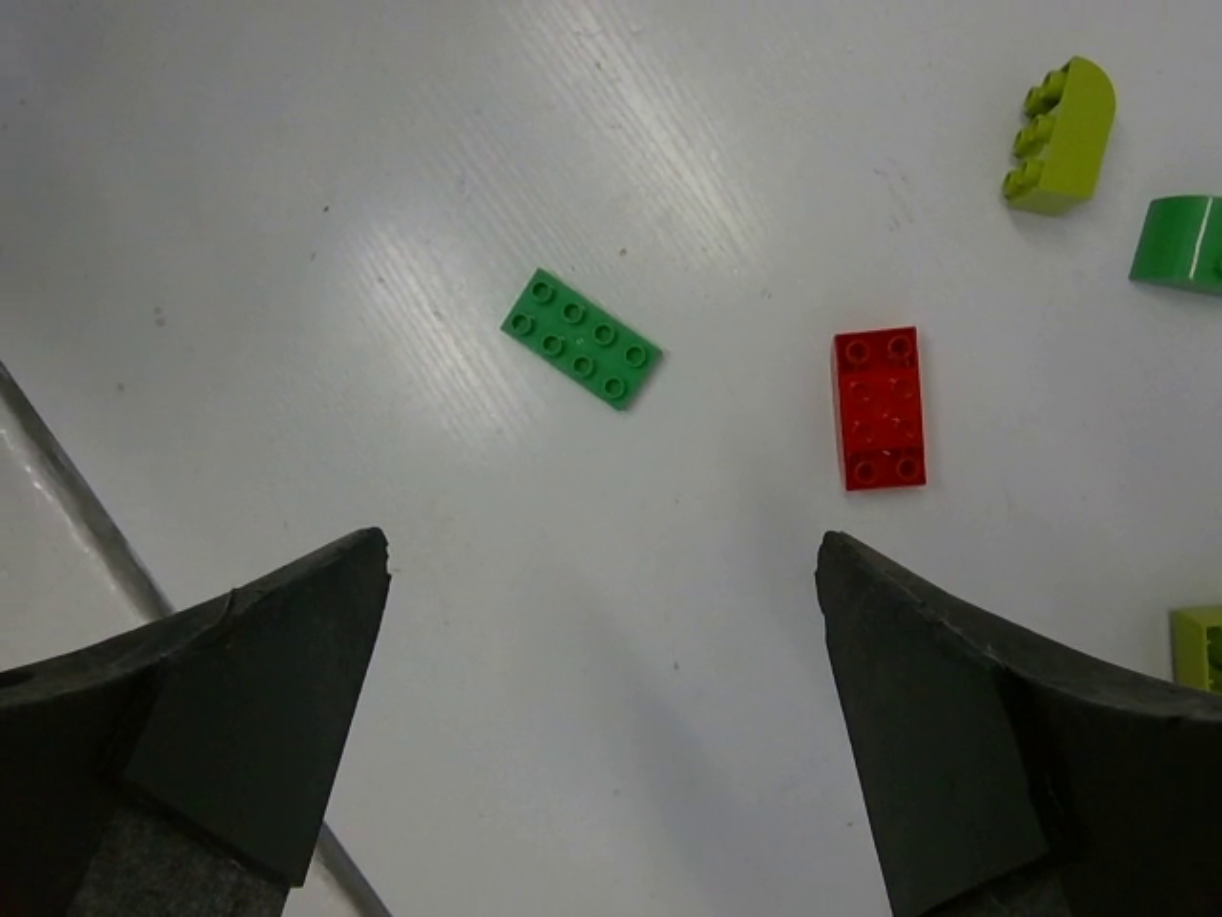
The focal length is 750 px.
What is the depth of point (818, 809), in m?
0.34
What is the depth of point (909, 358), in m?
0.29
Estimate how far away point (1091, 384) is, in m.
0.30
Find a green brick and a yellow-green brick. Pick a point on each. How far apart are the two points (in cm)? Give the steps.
Green brick: pixel (1184, 239), depth ≈ 28.0 cm
Yellow-green brick: pixel (1056, 134), depth ≈ 26.8 cm
Difference across the image ≈ 6.5 cm
Depth difference = 28.0 − 26.8 = 1.2 cm
Straight-line distance = √(difference across the image² + depth difference²) = √(6.5² + 1.2²) = 6.6 cm
